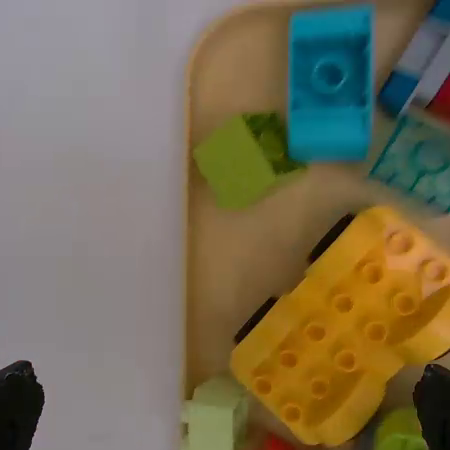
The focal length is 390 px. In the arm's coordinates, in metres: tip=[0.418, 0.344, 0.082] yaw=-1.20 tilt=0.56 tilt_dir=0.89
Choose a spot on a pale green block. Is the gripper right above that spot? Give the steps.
Pale green block: pixel (213, 430)
Spot straight below the gripper: (276, 330)
Offset right in the picture ≈ -0.028 m
Offset up in the picture ≈ -0.045 m
Picture right, in the arm's axes = (cos(yaw), sin(yaw)) = (cos(-1.20), sin(-1.20)) = (0.362, -0.932)
Picture up, in the arm's axes = (-sin(yaw), cos(yaw)) = (0.932, 0.362)
Move = offset right · picture right + offset up · picture up = -0.028 · (0.362, -0.932) + (-0.045) · (0.932, 0.362) = (-0.052, 0.010) m
Goal = tip + move = (0.418, 0.344) + (-0.052, 0.010) = (0.366, 0.354) m
Length of the move = √((-0.052)² + 0.010²) = 0.053 m
Lined up (within 0.02 m)? 0.053 ≥ 0.02, so no
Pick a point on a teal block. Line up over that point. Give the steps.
Teal block: pixel (426, 159)
Spot straight below the gripper: (276, 330)
Offset right in the picture ≈ 0.059 m
Offset up in the picture ≈ 0.068 m
Picture right, in the arm's axes = (cos(yaw), sin(yaw)) = (cos(-1.20), sin(-1.20)) = (0.362, -0.932)
Picture up, in the arm's axes = (-sin(yaw), cos(yaw)) = (0.932, 0.362)
Move = offset right · picture right + offset up · picture up = 0.059 · (0.362, -0.932) + 0.068 · (0.932, 0.362) = (0.085, -0.030) m
Goal = tip + move = (0.418, 0.344) + (0.085, -0.030) = (0.503, 0.314) m
Length of the move = √(0.085² + (-0.030)²) = 0.090 m
Lined up already (within 0.02 m)? 0.090 ≥ 0.02, so no
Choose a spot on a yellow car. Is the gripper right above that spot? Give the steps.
Yellow car: pixel (346, 320)
Spot straight below the gripper: (276, 330)
Offset right in the picture ≈ 0.027 m
Offset up in the picture ≈ 0.004 m
Picture right, in the arm's axes = (cos(yaw), sin(yaw)) = (cos(-1.20), sin(-1.20)) = (0.362, -0.932)
Picture up, in the arm's axes = (-sin(yaw), cos(yaw)) = (0.932, 0.362)
Move = offset right · picture right + offset up · picture up = 0.027 · (0.362, -0.932) + 0.004 · (0.932, 0.362) = (0.014, -0.024) m
Goal = tip + move = (0.418, 0.344) + (0.014, -0.024) = (0.432, 0.320) m
Length of the move = √(0.014² + (-0.024)²) = 0.028 m
Lined up (within 0.02 m)? 0.028 ≥ 0.02, so no
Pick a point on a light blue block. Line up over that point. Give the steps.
Light blue block: pixel (330, 85)
Spot straight below the gripper: (276, 330)
Offset right in the picture ≈ 0.023 m
Offset up in the picture ≈ 0.101 m
Picture right, in the arm's axes = (cos(yaw), sin(yaw)) = (cos(-1.20), sin(-1.20)) = (0.362, -0.932)
Picture up, in the arm's axes = (-sin(yaw), cos(yaw)) = (0.932, 0.362)
Move = offset right · picture right + offset up · picture up = 0.023 · (0.362, -0.932) + 0.101 · (0.932, 0.362) = (0.102, 0.015) m
Goal = tip + move = (0.418, 0.344) + (0.102, 0.015) = (0.520, 0.359) m
Length of the move = √(0.102² + 0.015²) = 0.103 m
Lined up already (within 0.02 m)? 0.103 ≥ 0.02, so no
